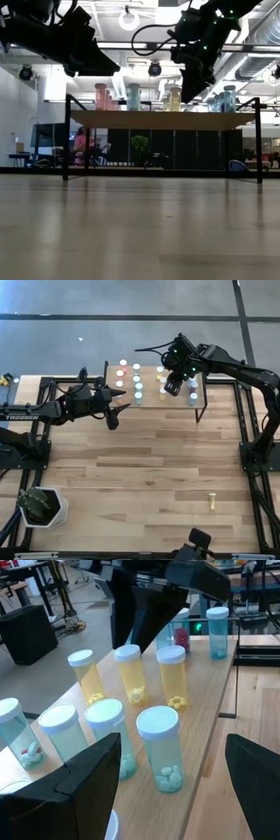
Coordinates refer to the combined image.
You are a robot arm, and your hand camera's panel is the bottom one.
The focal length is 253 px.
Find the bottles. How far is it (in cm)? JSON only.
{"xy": [159, 746], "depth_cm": 15.3}
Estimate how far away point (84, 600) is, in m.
5.084
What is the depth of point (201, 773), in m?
0.198
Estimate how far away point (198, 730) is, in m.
0.226
